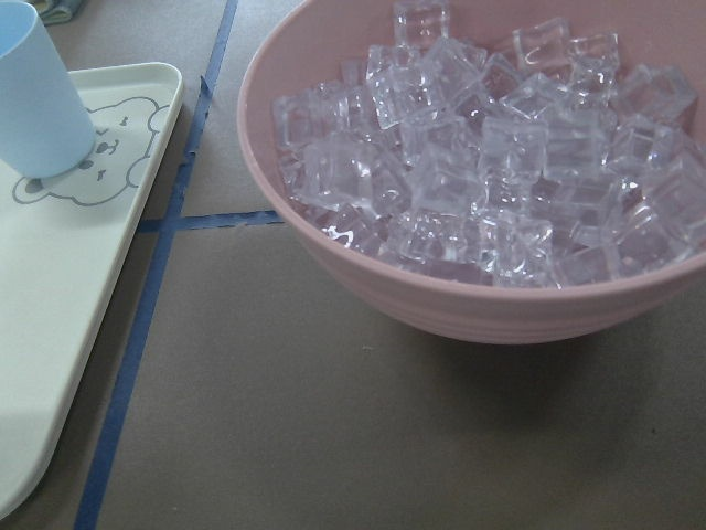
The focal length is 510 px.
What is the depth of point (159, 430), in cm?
22.8
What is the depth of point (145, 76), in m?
0.382
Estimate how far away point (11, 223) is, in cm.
31.8
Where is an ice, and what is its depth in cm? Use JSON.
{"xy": [423, 21], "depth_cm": 25.5}
